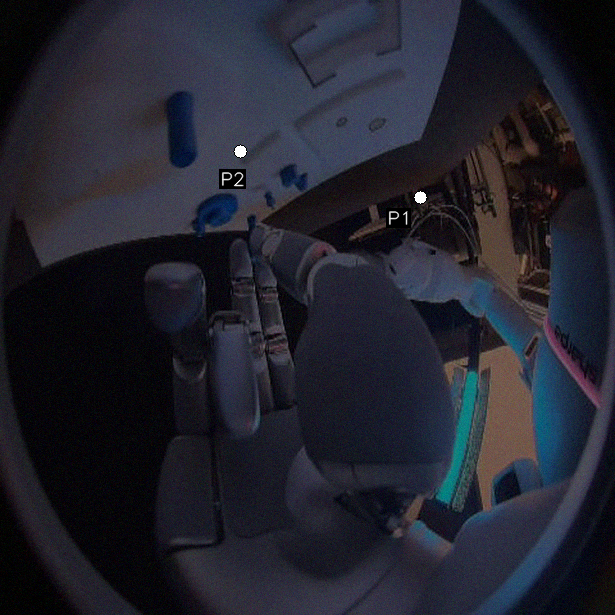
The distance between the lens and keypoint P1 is 976mm.
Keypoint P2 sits 137mm from the camera.
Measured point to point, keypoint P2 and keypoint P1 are 1347mm apart.
